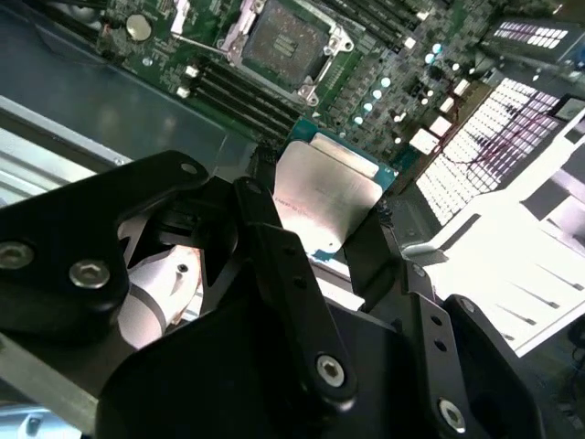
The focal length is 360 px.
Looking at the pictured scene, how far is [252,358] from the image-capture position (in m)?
0.068

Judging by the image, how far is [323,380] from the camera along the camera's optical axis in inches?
2.34

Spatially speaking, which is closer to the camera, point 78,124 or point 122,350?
point 122,350

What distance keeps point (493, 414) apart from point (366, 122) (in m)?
0.297

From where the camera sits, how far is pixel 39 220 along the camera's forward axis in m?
0.068

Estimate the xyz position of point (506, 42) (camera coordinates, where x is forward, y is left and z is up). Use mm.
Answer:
(275, -165, 134)

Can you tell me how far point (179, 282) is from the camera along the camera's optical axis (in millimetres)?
425

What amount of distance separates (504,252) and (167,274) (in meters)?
0.412

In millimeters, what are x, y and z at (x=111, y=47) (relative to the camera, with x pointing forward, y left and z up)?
(313, 157, 149)

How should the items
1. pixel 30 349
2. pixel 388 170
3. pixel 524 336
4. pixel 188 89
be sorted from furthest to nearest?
pixel 524 336 → pixel 188 89 → pixel 388 170 → pixel 30 349

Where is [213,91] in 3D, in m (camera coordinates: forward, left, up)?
(0.331, 0.071, 0.116)

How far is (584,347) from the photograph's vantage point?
1.817 metres

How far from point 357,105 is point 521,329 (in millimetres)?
434

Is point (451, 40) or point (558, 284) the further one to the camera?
point (558, 284)

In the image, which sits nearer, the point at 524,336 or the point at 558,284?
the point at 558,284

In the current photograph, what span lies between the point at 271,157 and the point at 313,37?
0.714 ft

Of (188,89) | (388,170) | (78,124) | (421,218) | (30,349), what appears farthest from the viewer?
(78,124)

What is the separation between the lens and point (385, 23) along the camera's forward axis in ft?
0.989

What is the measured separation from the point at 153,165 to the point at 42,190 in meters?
0.409

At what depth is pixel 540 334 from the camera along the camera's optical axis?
536mm

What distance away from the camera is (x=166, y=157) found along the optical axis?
10.4 centimetres

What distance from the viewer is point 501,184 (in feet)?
0.739
